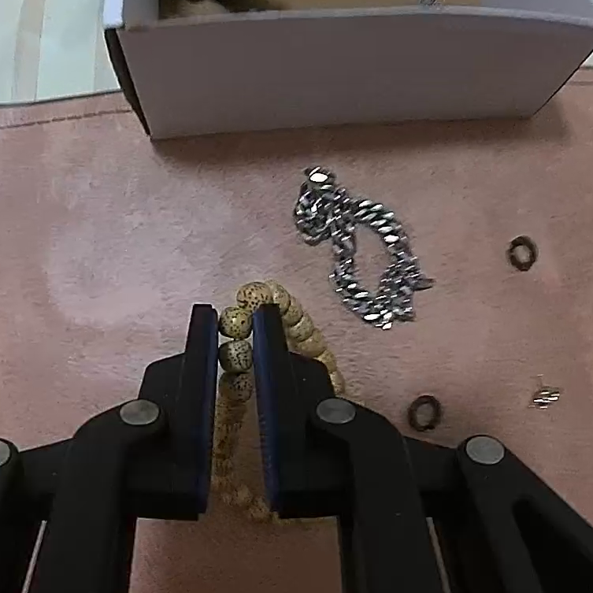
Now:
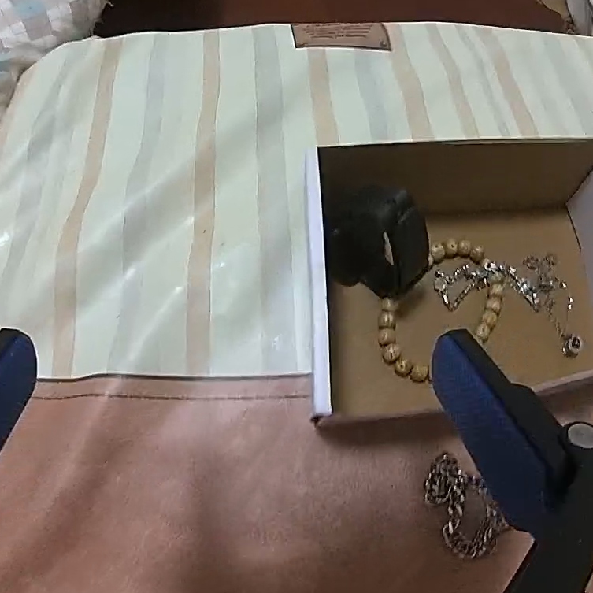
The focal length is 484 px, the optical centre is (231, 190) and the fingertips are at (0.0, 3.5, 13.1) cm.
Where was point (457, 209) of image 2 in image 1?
out of view
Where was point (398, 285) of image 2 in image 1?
out of view
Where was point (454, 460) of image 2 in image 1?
[330, 175]
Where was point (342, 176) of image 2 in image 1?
out of view
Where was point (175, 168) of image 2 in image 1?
out of view
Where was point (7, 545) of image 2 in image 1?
out of view
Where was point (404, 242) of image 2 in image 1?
out of view
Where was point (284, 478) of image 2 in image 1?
[115, 206]
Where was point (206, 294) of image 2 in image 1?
[41, 22]
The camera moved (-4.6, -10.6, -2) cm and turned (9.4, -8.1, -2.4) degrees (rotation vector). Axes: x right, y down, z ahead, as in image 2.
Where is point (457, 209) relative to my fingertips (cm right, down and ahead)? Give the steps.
In image 1: out of view, so can't triangulate
Depth by eye ~ 25.9 cm
Right of the camera ~ 13.1 cm
Down from the camera ~ 1.1 cm
Offset = (right, down, depth) - fingertips = (13.1, 1.1, 25.9) - (0.0, 3.5, 13.1) = (13.1, -2.4, 12.8) cm
Would closing now pinch that exact spot? no
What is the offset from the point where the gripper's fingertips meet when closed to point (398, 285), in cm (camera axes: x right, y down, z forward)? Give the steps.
In image 1: out of view, so can't triangulate
Depth by eye ~ 22.3 cm
Right of the camera ~ 8.2 cm
Down from the camera ~ 4.6 cm
Offset = (right, down, depth) - fingertips = (8.2, 4.6, 22.3) - (0.0, 3.5, 13.1) = (8.2, 1.1, 9.2) cm
Would closing now pinch that exact spot? no
